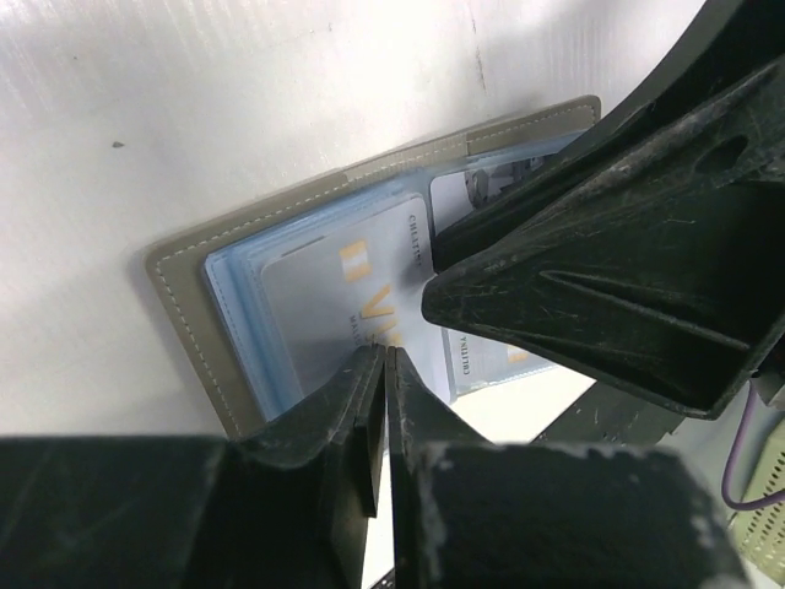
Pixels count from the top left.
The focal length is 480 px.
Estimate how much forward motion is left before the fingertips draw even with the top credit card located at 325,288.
0.9 cm

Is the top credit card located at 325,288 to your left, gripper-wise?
Yep

